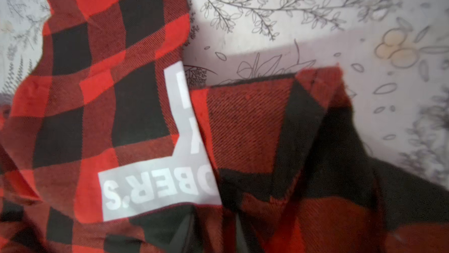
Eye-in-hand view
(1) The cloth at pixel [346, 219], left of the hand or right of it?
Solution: I'm going with right.
